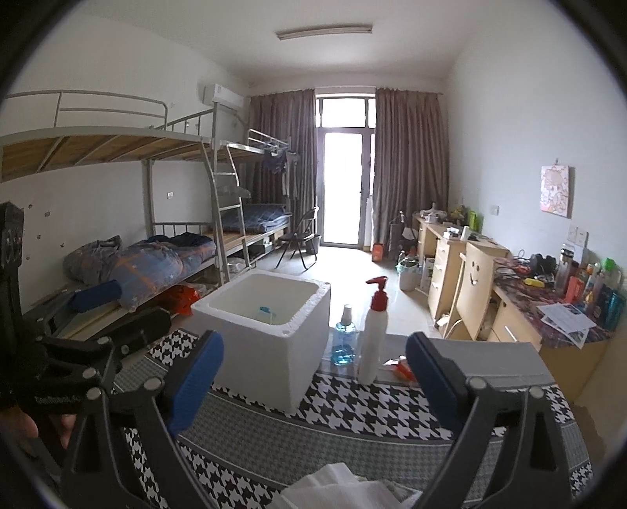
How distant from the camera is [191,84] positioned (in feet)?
7.186

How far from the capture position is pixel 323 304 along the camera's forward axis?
1.267ft

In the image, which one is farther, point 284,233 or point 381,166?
point 284,233

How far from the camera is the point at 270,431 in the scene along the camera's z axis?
0.294 m

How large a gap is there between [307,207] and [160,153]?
244.2 centimetres

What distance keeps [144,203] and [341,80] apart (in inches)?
134.28

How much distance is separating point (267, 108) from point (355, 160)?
5.921 ft

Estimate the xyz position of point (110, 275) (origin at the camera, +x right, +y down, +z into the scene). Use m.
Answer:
(-1.196, 0.046, 1.033)

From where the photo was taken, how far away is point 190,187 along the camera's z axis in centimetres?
276.7

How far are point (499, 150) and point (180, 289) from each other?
3.059m

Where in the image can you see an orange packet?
(404, 370)

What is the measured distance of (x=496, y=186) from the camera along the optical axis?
163.2 centimetres

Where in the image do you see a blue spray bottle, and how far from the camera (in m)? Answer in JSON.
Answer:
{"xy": [345, 345], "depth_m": 0.434}

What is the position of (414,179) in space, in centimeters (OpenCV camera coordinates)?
(155.0, -134.6, 330.0)

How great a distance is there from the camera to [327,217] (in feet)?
13.063

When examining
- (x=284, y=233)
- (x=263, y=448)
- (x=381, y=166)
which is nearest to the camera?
(x=263, y=448)

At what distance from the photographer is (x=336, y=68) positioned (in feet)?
9.307

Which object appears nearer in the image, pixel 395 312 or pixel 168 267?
pixel 168 267

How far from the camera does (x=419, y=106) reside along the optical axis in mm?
2871
